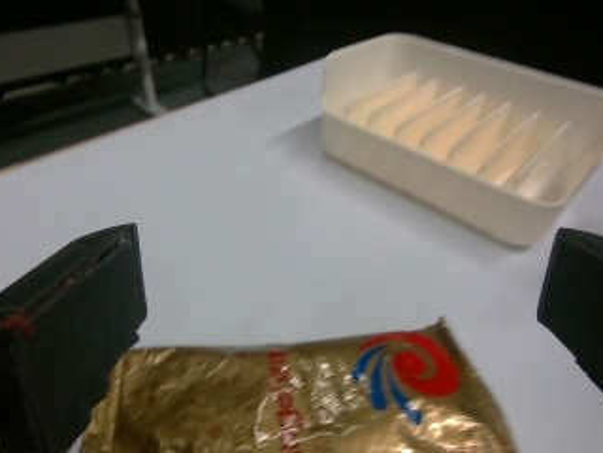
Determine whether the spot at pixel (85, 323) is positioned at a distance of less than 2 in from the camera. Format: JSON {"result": false}
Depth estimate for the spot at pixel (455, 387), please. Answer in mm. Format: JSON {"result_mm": 207}
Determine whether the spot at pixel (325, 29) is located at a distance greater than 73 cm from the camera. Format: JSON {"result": true}
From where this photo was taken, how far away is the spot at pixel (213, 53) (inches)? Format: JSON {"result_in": 97.8}
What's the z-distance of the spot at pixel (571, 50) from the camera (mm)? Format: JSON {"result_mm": 655}
